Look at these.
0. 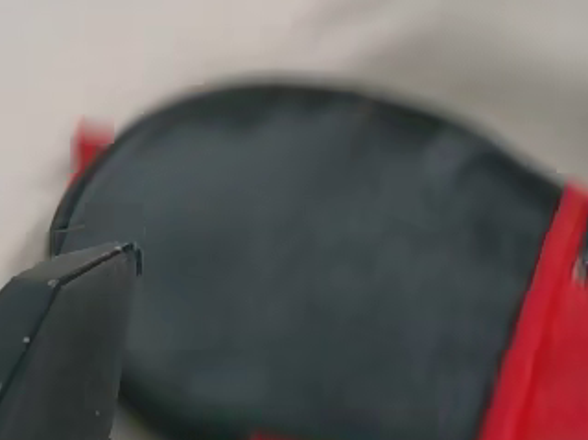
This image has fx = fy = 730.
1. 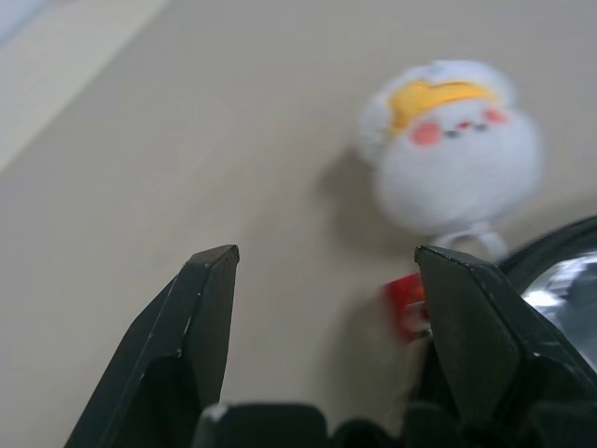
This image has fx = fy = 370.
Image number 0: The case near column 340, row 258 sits 24 cm from the camera.
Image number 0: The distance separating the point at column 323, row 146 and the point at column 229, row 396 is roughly 13 cm.
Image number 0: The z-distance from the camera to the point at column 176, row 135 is 29 cm.
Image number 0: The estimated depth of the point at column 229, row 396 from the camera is 20 cm.
